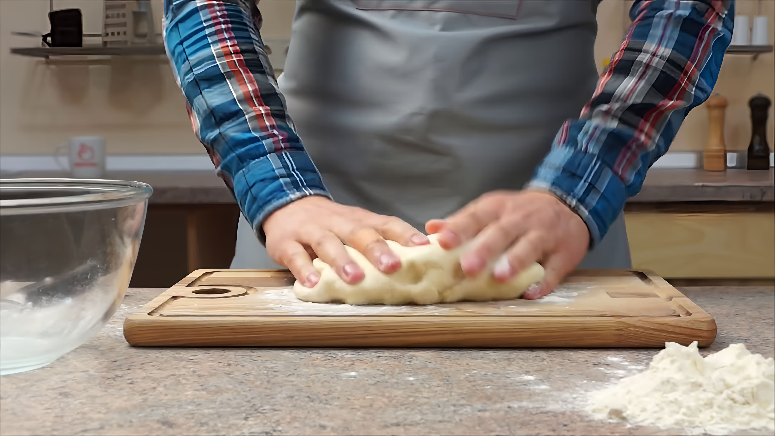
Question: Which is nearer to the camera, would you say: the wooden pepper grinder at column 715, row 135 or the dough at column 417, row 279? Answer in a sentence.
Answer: In the depth comparison of the wooden pepper grinder at column 715, row 135 and the dough at column 417, row 279, the closer one is the dough.

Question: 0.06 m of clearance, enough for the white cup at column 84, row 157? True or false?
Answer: false

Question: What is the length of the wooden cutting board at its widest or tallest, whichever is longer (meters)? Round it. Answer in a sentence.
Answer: Physically, the wooden cutting board is about 0.5 m in length.

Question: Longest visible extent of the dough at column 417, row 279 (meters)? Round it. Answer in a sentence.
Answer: The longest side of the dough at column 417, row 279 is approximately 0.2 m.

